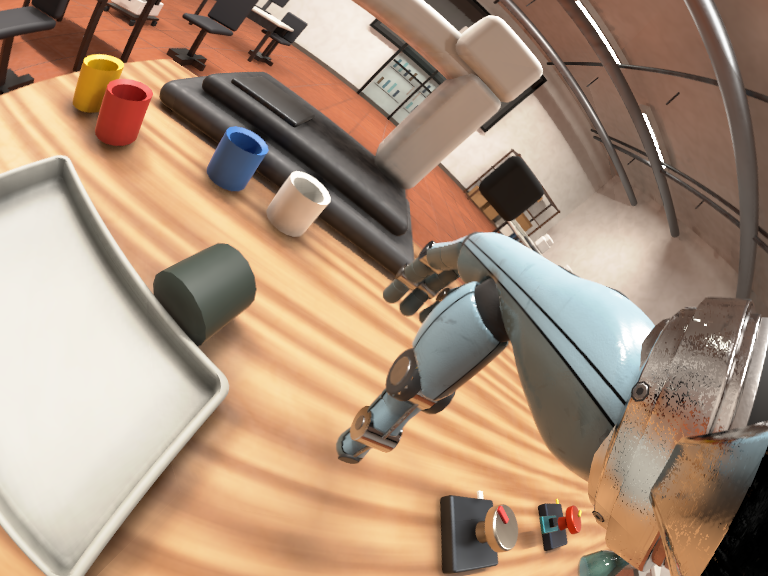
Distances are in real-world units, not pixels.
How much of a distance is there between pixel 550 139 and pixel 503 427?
1126.3 cm

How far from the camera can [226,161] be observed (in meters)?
0.352

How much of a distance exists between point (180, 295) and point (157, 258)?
10.8 centimetres

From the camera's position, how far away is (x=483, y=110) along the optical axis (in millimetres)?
538

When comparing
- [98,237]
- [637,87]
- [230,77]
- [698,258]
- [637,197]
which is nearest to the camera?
[98,237]

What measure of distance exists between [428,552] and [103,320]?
414 millimetres

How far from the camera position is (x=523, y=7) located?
509.6 centimetres

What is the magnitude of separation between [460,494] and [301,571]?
0.266m

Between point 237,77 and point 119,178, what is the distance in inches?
13.25

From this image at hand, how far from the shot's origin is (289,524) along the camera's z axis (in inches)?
7.73

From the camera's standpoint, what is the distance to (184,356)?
8.36 inches

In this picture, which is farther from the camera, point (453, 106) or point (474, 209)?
point (474, 209)

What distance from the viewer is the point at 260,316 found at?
318mm

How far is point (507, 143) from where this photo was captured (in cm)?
892.7

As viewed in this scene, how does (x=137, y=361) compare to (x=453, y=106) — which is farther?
(x=453, y=106)

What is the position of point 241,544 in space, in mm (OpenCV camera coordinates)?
(-112, 201, 158)

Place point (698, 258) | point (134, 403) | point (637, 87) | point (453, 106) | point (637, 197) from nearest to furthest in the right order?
point (134, 403), point (453, 106), point (637, 87), point (698, 258), point (637, 197)

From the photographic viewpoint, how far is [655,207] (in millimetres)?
6935

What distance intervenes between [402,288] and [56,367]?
11.41 inches

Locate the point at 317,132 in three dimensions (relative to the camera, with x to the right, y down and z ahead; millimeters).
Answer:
(-132, -309, 537)

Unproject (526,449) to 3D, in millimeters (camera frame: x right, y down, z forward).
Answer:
(328, 372, 574)

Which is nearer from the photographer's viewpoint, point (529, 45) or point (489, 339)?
point (489, 339)

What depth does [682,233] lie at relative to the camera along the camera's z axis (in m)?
5.763
